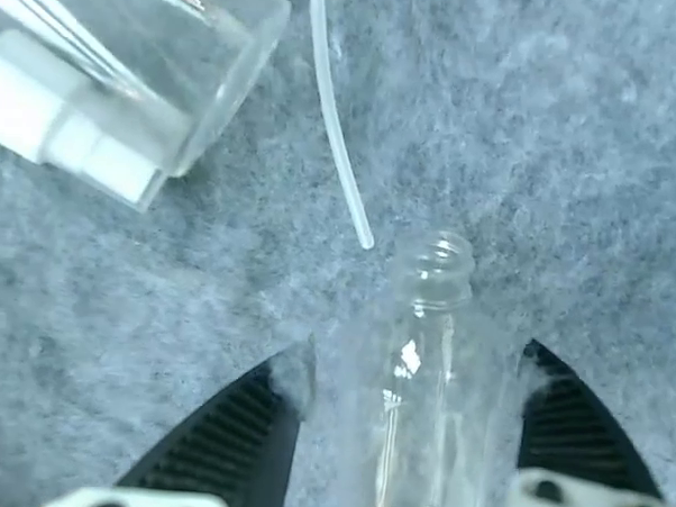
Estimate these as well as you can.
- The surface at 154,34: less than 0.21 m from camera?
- Yes.
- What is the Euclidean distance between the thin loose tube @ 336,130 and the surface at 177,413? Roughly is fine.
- 10 cm.
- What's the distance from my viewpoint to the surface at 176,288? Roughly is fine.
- 13 cm.
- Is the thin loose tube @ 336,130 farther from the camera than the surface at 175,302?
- No.
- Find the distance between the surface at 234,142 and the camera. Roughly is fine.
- 12 cm.
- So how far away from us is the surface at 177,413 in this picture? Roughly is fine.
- 16 cm.
